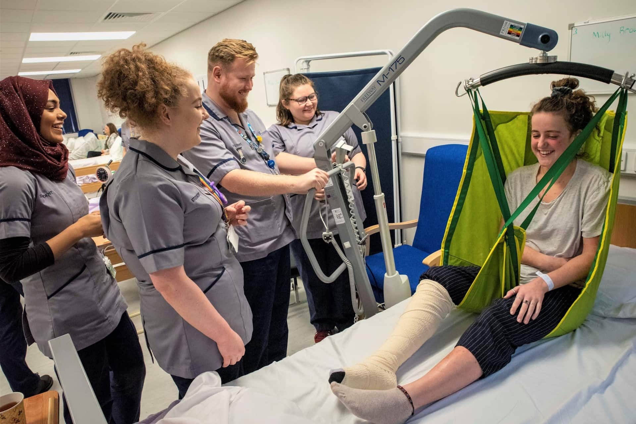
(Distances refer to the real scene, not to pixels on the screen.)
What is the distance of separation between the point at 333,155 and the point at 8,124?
1.25 m

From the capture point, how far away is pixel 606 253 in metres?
1.39

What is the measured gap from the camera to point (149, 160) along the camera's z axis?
1107 mm

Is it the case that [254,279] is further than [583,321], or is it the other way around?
[254,279]

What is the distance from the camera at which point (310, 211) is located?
2324mm

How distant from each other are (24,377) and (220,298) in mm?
1681

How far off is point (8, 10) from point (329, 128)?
4.32 metres

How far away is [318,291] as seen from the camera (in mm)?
2383

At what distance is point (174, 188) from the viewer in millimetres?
1095

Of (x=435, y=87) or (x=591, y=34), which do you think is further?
(x=435, y=87)

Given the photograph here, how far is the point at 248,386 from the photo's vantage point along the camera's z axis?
1.30 meters

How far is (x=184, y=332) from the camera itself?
1.20 meters

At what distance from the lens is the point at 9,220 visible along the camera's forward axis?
125 centimetres

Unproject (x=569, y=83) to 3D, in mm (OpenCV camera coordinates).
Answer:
(949, -482, 1622)

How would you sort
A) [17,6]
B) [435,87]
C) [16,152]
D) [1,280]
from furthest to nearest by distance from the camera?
1. [17,6]
2. [435,87]
3. [1,280]
4. [16,152]

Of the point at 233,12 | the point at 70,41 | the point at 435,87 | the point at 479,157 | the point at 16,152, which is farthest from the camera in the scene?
the point at 70,41

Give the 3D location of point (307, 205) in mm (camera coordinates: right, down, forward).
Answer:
(-38, -26, 1639)

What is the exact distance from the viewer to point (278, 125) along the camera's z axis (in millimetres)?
2416

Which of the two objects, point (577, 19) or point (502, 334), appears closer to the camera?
point (502, 334)

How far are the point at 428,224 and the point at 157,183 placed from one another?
1.88 meters

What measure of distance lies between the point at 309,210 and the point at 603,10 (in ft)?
5.17

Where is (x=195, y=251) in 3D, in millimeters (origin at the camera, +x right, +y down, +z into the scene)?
(-334, 109, 1174)

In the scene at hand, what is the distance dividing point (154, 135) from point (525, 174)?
4.59 ft
